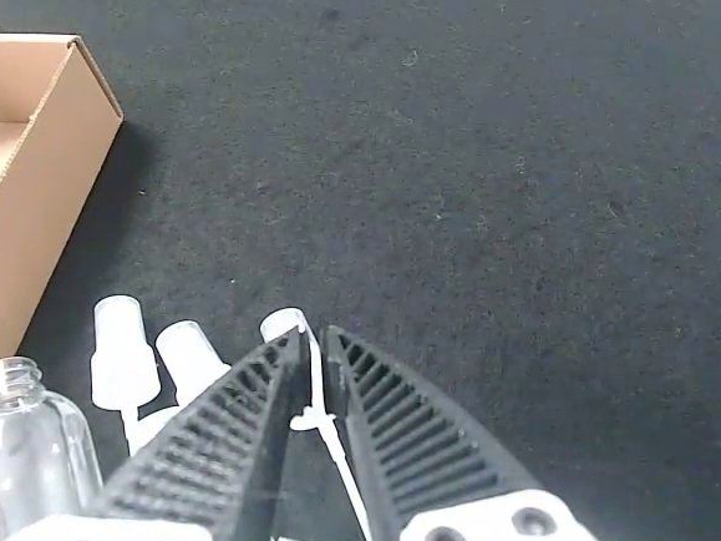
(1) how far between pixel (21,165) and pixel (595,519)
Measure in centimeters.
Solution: 24.8 centimetres
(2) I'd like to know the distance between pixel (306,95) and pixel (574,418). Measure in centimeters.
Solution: 20.2 centimetres
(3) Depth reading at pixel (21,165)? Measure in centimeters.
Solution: 22.6 centimetres
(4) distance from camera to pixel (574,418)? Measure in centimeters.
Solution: 19.7 centimetres
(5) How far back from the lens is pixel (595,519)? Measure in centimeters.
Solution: 18.1 centimetres
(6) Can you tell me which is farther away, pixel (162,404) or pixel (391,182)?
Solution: pixel (391,182)
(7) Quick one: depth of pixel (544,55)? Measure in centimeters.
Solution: 29.2 centimetres
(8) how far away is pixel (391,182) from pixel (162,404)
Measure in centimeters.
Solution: 13.6 centimetres
